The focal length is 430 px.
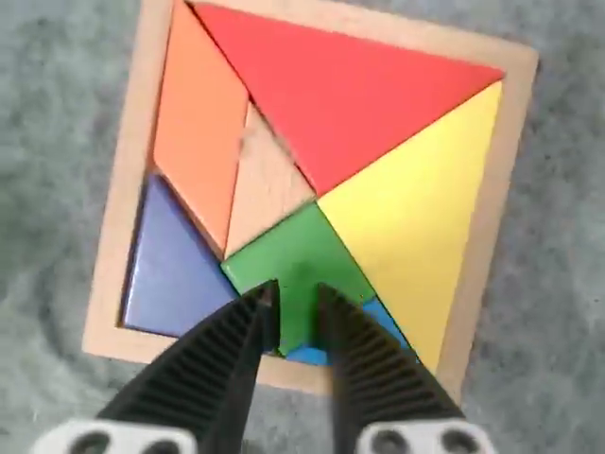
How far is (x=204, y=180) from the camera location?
0.458ft

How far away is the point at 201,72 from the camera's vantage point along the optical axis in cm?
13.8

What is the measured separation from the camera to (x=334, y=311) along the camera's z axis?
11.4 centimetres

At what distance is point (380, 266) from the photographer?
0.14m

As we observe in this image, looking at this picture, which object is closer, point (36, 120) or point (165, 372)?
point (165, 372)

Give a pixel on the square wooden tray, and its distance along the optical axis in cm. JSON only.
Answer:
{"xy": [492, 218], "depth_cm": 14.1}

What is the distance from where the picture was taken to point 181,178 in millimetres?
140

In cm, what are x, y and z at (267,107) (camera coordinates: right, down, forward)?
(-1.0, -3.7, 13.8)

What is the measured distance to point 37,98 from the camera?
0.14 m

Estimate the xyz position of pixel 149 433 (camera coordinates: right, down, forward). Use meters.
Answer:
(-0.025, 0.036, 0.073)

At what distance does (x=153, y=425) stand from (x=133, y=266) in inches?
2.88

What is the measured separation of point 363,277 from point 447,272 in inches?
1.09

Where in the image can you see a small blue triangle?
[383,317]

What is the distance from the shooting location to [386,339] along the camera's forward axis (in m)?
0.10

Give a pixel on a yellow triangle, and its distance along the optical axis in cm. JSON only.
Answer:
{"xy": [425, 237], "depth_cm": 14.0}

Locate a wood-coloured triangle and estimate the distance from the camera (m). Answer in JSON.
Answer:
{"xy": [260, 189], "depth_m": 0.140}

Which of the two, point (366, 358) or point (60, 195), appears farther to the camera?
point (60, 195)

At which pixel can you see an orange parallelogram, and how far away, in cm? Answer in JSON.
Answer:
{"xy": [194, 132], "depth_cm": 13.9}

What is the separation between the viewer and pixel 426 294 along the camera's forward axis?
14.1 centimetres

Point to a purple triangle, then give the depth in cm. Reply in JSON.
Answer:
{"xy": [175, 274], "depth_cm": 14.0}

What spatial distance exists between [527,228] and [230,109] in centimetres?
10.8

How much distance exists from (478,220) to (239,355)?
89 mm
